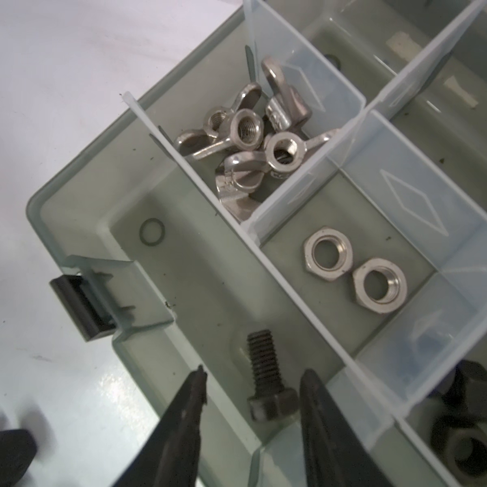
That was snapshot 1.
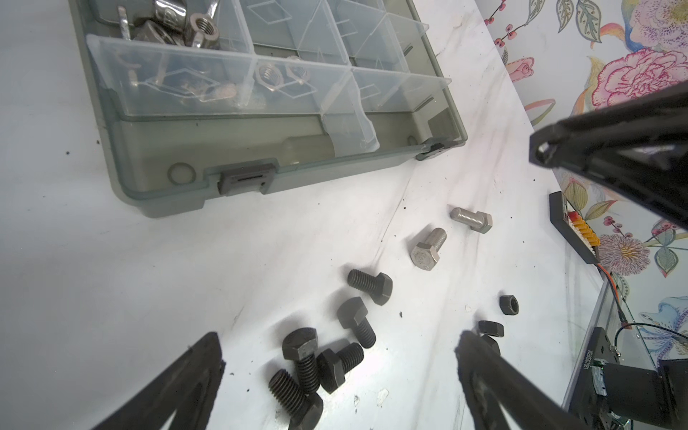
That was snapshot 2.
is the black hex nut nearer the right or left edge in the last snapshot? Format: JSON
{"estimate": "right"}

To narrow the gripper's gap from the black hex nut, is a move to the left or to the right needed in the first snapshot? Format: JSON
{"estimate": "right"}

